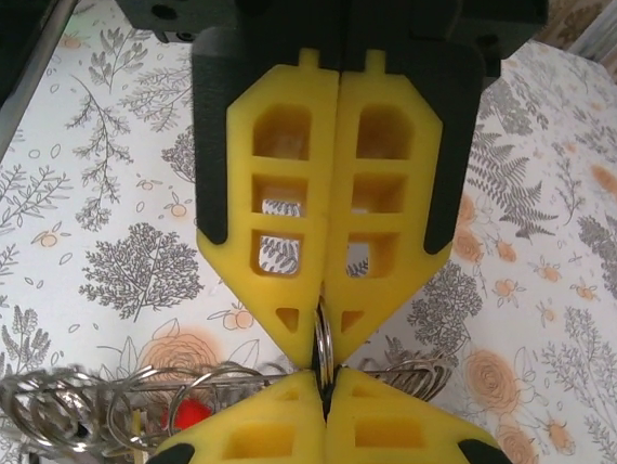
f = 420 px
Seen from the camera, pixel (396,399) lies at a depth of 0.08 metres.
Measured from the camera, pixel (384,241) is 0.09 metres away.
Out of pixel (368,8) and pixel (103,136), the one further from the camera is pixel (103,136).
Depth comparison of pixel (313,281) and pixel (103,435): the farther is pixel (103,435).
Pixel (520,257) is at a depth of 0.35 metres.
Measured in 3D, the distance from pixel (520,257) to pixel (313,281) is 0.31 metres.
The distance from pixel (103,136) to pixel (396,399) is 0.27 metres.
